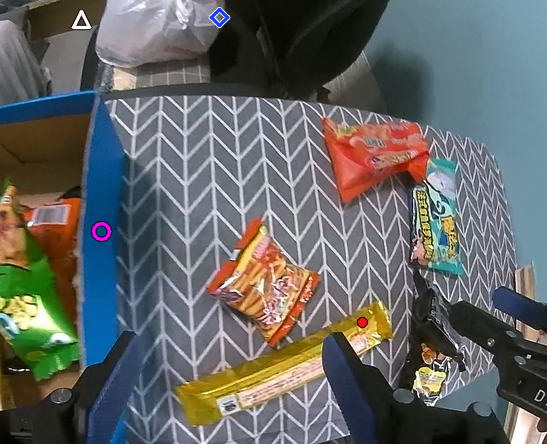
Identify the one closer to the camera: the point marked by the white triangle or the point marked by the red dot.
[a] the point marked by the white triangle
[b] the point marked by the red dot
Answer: b
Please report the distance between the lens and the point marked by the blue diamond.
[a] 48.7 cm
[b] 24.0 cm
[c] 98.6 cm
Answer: a
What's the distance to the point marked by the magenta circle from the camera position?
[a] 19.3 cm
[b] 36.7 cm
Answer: a
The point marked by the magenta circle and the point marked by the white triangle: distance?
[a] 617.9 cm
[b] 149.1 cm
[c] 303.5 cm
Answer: b
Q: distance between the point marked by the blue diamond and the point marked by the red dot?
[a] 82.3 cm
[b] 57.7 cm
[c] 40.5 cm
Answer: b
